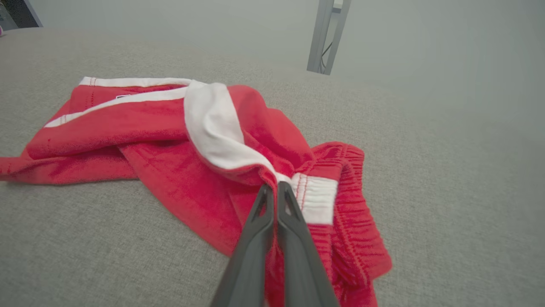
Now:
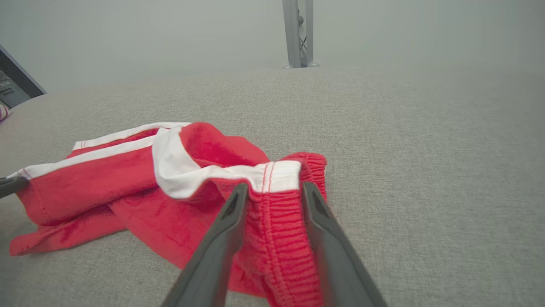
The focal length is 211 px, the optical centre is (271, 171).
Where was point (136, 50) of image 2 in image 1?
[157, 13]
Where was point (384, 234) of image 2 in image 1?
[405, 239]
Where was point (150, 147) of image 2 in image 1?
[179, 100]
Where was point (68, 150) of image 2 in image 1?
[72, 85]
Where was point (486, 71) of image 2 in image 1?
[492, 122]
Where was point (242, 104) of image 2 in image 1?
[270, 89]
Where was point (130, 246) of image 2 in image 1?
[135, 198]
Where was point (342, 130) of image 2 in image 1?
[368, 137]
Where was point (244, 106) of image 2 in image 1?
[273, 92]
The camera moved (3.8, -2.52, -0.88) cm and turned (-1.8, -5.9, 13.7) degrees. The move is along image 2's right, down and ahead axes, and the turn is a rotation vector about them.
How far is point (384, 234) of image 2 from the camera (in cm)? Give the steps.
Same point in image 1: (405, 239)
Lens distortion: small
With the camera's turn undone = (405, 239) rotated by (1.8, 5.9, -13.7) degrees = (449, 198)
Disparity in x = 449 − 384 = 65 px
Pixels from centre = 449 − 271 = 178 px
Depth = (focal length × move right − pixels from centre × move ahead) ÷ disparity = (211 × 3.8 − 178 × (-0.88)) ÷ 65 = (801.8 − (-156.64)) ÷ 65 = 958.44 ÷ 65 = 14.7 cm
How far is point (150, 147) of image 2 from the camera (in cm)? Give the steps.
Same point in image 1: (179, 100)
Lens distortion: small
With the camera's turn undone = (179, 100) rotated by (1.8, 5.9, -13.7) degrees = (189, 116)
Disparity in x = 189 − 150 = 39 px
Pixels from centre = 189 − 271 = -82 px
Depth = (focal length × move right − pixels from centre × move ahead) ÷ disparity = (211 × 3.8 − (-82) × (-0.88)) ÷ 39 = (801.8 − 72.16) ÷ 39 = 729.64 ÷ 39 = 18.7 cm
